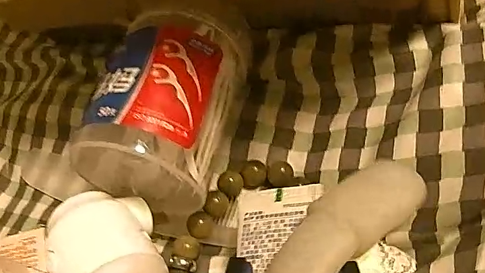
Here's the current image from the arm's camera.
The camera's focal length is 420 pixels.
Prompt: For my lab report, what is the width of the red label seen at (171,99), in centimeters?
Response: About 2.6 cm, judging by the image.

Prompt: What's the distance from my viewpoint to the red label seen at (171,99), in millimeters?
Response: 145 mm, roughly.

